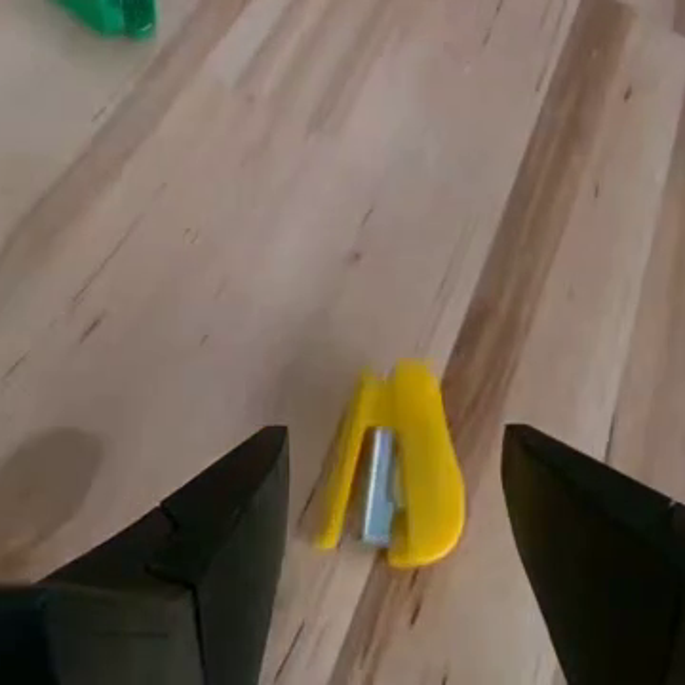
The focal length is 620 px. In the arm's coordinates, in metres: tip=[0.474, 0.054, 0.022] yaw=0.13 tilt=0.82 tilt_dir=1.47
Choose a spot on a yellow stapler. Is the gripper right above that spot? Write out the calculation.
Yellow stapler: pixel (396, 469)
Where the gripper would land: (392, 461)
Gap right in the image ≈ 0.002 m
Gap up in the image ≈ 0.000 m
Image right, in the arm's axes = (cos(yaw), sin(yaw)) = (cos(0.13), sin(0.13)) = (0.992, 0.130)
Image up, in the arm's axes = (-sin(yaw), cos(yaw)) = (-0.130, 0.992)
Move = gap right × image right + gap up × image up = 0.002 × (0.992, 0.130) + 0.000 × (-0.130, 0.992) = (0.002, 0.000) m
New position = tip + move = (0.474, 0.054) + (0.002, 0.000) = (0.476, 0.054) m
Distance to move = √(0.002² + 0.000²) = 0.002 m
Lined up (within 0.02 m)? 0.002 < 0.02, so yes
